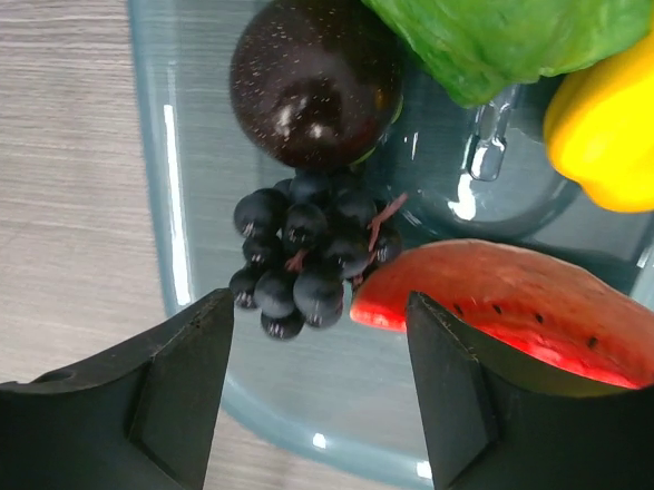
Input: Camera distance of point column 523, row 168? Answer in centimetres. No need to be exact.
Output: 21cm
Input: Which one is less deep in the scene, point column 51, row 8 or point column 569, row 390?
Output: point column 569, row 390
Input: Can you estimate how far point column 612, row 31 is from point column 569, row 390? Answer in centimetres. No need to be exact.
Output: 11cm
